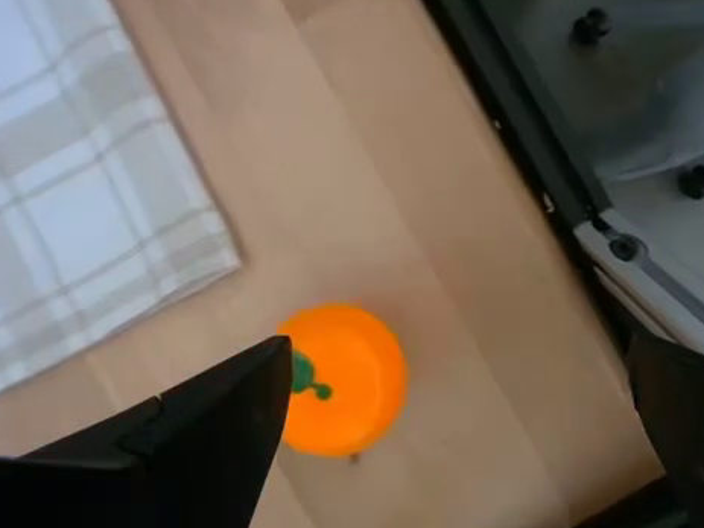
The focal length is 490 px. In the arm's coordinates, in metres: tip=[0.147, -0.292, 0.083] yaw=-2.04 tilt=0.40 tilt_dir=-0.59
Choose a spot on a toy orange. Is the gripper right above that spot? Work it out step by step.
Toy orange: at (348, 362)
Where the gripper would land: (419, 332)
Gap right in the picture ~ -0.025 m
Gap up in the picture ~ -0.006 m
Picture right, in the arm's axes = (cos(yaw), sin(yaw)) = (cos(-2.04), sin(-2.04)) = (-0.452, -0.892)
Picture up, in the arm's axes = (-sin(yaw), cos(yaw)) = (0.892, -0.452)
Move = gap right * picture right + gap up * picture up = -0.025 * (-0.452, -0.892) + (-0.006) * (0.892, -0.452) = (0.006, 0.025) m
New position = tip + move = (0.147, -0.292) + (0.006, 0.025) = (0.153, -0.267) m
Distance to move = sqrt(0.006**2 + 0.025**2) = 0.026 m
Lined up (within 0.02 m)? 0.026 >= 0.02, so no
